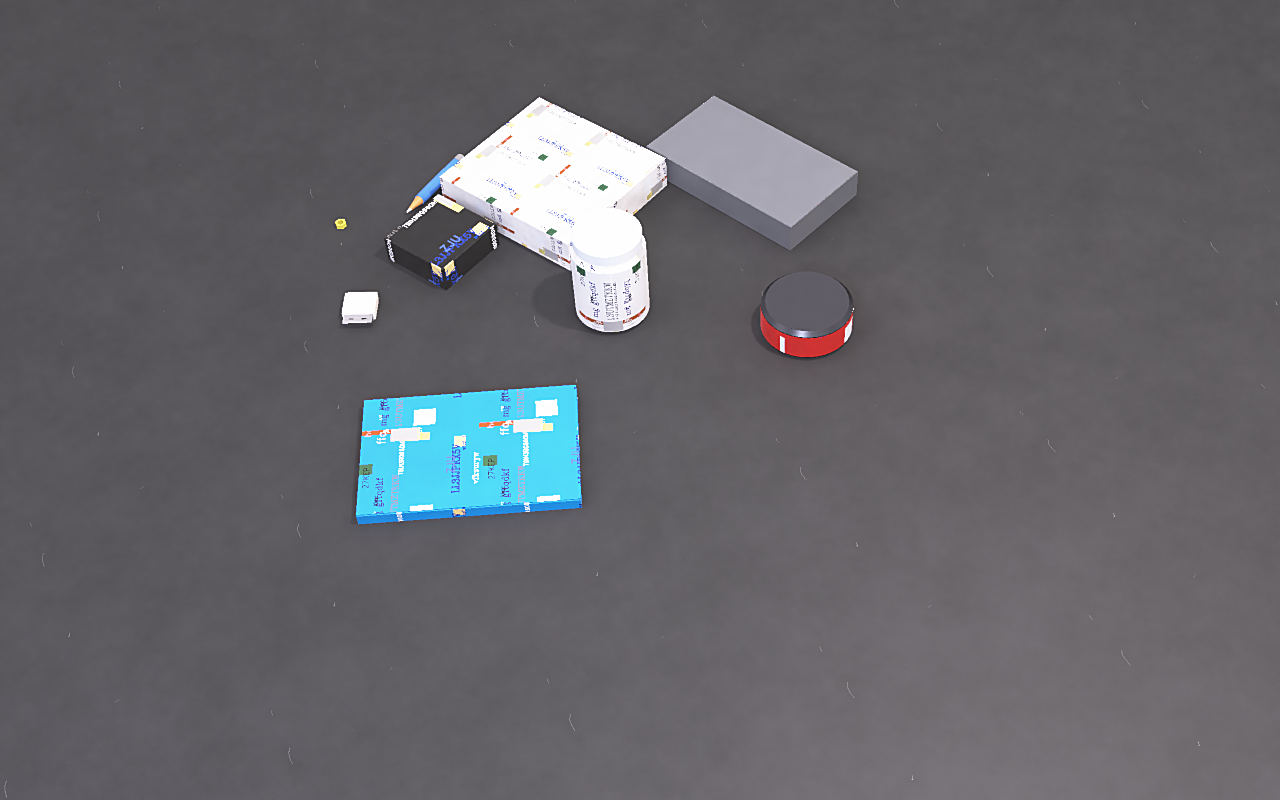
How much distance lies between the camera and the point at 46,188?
174.4 cm

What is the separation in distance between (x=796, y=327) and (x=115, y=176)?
750 millimetres

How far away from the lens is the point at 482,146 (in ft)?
5.571

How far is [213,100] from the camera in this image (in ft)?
5.997

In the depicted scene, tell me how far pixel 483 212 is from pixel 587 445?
310 mm

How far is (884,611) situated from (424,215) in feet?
2.021

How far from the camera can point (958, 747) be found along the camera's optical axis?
126.4 cm

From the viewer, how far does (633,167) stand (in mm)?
1665

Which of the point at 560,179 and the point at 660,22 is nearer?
the point at 560,179

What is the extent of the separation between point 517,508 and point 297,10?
795 mm

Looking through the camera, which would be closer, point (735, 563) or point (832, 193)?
point (735, 563)

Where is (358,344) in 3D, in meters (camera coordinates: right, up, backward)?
(-0.265, 0.052, -1.573)

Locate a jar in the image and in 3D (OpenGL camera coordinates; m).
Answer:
[609, 270], at (-0.027, 0.116, -1.503)

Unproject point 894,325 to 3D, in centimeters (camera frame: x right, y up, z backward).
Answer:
(23.7, 6.9, -155.6)

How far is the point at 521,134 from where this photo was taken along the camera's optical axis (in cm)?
170.7

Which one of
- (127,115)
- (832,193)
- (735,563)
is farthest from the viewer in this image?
(127,115)

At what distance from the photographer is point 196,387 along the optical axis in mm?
1547

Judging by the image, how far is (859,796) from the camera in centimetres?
124.2

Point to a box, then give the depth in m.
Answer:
(552, 177), 1.661 m
